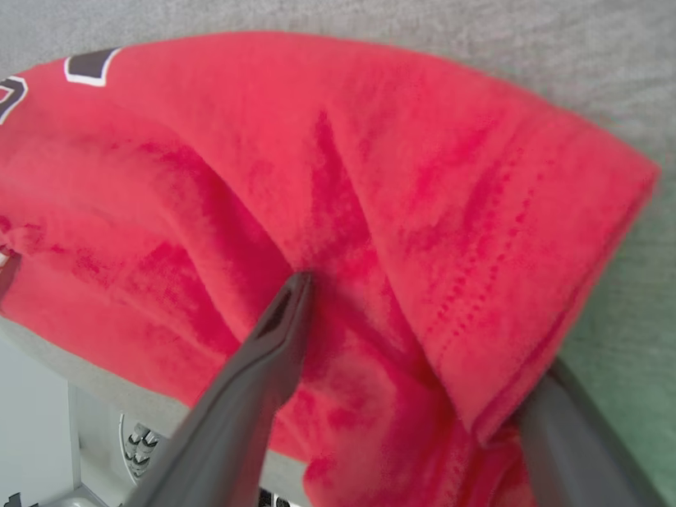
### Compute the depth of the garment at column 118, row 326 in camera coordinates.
18.2 centimetres

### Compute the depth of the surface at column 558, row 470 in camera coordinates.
5.7 centimetres

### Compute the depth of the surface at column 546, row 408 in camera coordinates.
6.5 centimetres

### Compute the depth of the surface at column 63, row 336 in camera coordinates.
21.7 centimetres

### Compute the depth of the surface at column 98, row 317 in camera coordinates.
19.3 centimetres

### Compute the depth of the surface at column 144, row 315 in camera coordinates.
16.5 centimetres

